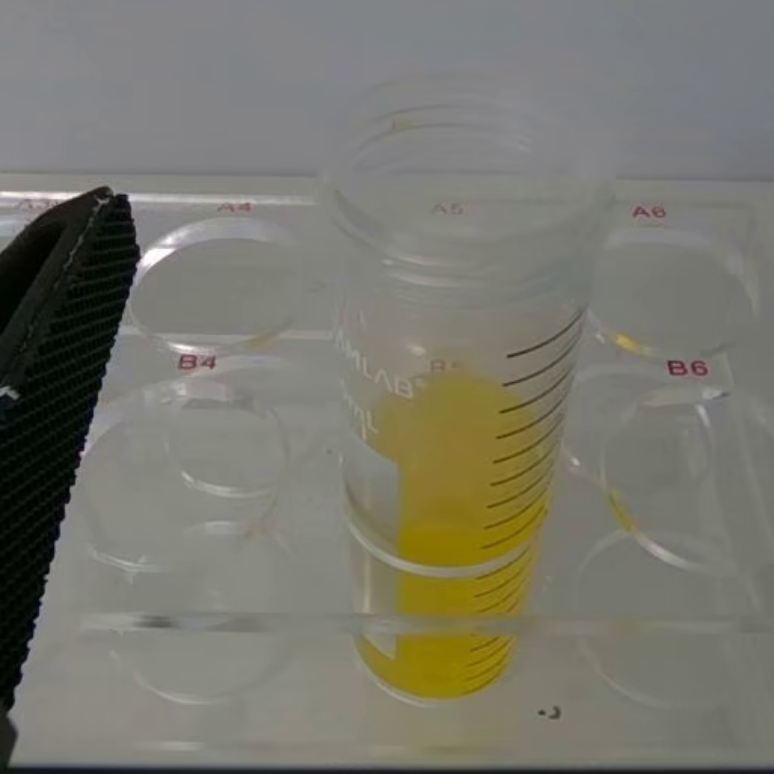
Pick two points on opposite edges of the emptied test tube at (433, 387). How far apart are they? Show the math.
Real span ≈ 2.6 cm
Edges: (343, 394), (570, 379)
Span in pixels = sqrt((570 - 343)^2 + (394 - 379)^2) = 227 px
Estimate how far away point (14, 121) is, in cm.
28.5
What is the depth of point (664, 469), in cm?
19.0
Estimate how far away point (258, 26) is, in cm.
26.4
